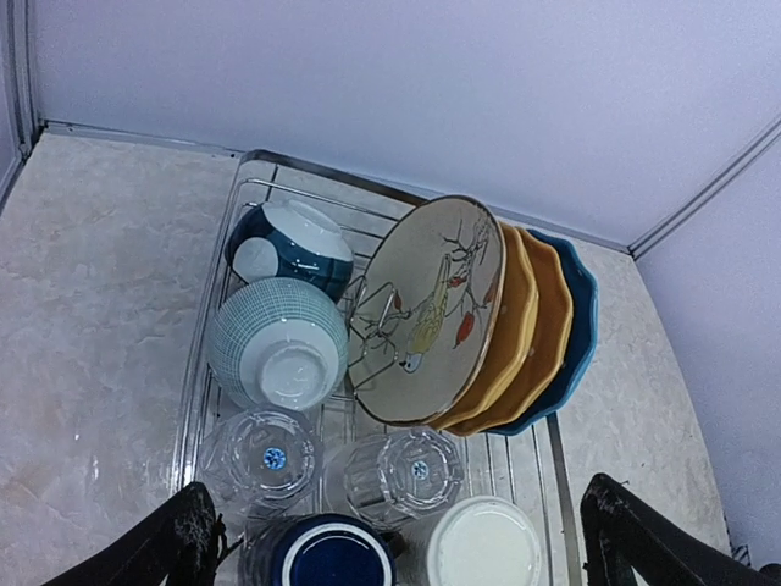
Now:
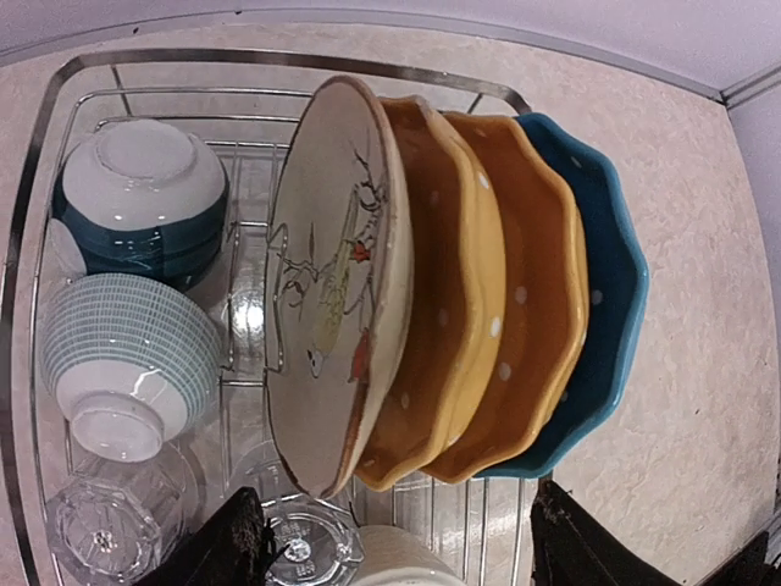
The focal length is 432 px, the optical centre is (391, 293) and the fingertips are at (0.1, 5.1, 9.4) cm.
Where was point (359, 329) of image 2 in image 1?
[461, 316]
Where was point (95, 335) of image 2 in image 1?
[297, 304]
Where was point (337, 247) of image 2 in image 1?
[433, 288]
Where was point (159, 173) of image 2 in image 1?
[323, 226]
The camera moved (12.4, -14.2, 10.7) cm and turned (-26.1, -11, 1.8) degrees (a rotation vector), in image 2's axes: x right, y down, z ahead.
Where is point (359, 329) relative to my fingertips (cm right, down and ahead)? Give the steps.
Same point in image 1: (461, 316)
Lens distortion: small
Without the rotation = (461, 316) rotated by (26.1, 11, -1.8) degrees = (559, 100)
Disparity in y = 100 - 329 = -229 px
Pixels from centre = 100 - 293 = -193 px
Depth = (focal length · move down - pixels from centre · move ahead) / disparity = (432 · (-14.2) - (-193) · 10.7) / (-229) = (-6134.4 - (-2065.1)) / (-229) = -4069.3 / (-229) = 17.8 cm
Right of the camera = (x - centre x) · depth / focal length = (359 - 391) · 17.8 / 432 = -1.3 cm
Down from the camera = (y - centre y) · depth / focal length = (329 - 293) · 17.8 / 432 = 1.5 cm
From the fingertips = (right, down, depth) - fingertips = (-1.3, 1.5, 17.8) - (0.1, 5.1, 9.4) = (-1.4, -3.6, 8.4) cm
If I closed now, would that point be between the fingertips? no
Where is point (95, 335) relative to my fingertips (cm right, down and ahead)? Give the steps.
Same point in image 1: (297, 304)
Lens distortion: too large to triangulate
Estimated depth ≈ 16.6 cm
Right of the camera ≈ -13.6 cm
Down from the camera ≈ 1.9 cm
From the fingertips = (right, down, depth) - fingertips = (-13.6, 1.9, 16.6) - (0.1, 5.1, 9.4) = (-13.7, -3.2, 7.2) cm
If I closed now, would that point be between the fingertips? no
